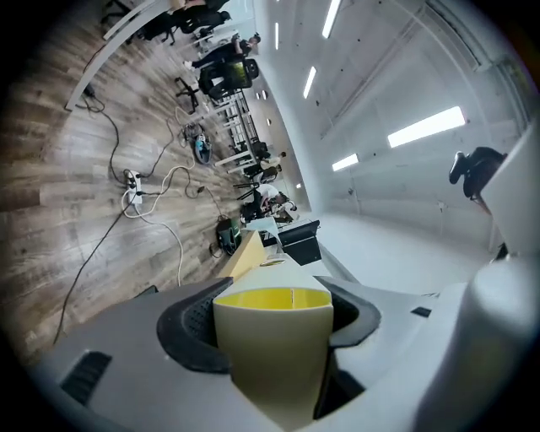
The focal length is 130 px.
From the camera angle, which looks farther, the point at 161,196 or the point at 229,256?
the point at 229,256

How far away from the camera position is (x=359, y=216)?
3.106m

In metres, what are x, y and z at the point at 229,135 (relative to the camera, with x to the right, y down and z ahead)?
(-1.493, -2.875, 4.096)

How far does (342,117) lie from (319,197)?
2.813m

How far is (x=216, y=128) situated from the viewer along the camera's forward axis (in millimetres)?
2819

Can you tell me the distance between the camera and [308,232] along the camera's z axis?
147.3 centimetres

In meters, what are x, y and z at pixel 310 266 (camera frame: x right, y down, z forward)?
(0.702, 0.894, 2.082)

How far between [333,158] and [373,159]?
76.58 inches

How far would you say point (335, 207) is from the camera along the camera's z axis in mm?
4688

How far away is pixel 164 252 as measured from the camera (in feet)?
2.399

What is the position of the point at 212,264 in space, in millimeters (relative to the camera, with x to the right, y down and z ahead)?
(-623, 535, 1257)

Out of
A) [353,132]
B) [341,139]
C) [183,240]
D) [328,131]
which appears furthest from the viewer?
[328,131]

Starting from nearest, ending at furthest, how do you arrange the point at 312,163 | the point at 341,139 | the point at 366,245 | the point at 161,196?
the point at 161,196 < the point at 366,245 < the point at 341,139 < the point at 312,163

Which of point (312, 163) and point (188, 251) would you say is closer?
point (188, 251)

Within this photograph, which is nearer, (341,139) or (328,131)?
(341,139)

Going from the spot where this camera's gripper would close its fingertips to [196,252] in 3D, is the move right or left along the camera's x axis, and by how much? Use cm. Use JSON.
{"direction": "left", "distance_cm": 70.1}

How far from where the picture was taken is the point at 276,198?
10.435 ft

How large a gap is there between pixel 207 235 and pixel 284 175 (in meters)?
5.014

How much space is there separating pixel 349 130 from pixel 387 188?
191.4cm

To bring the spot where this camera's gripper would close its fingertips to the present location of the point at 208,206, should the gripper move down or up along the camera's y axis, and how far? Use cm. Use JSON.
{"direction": "up", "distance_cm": 16.5}

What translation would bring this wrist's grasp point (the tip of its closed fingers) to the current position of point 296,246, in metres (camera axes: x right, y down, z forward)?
(0.341, 0.375, 1.554)

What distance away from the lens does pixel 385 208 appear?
7.554 ft

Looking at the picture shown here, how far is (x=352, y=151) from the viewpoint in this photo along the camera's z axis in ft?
10.232

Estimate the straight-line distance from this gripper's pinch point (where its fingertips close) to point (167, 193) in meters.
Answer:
1.233

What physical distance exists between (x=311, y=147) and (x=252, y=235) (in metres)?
5.087

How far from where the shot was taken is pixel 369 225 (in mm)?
2371

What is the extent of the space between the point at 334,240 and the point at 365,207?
1.566 meters
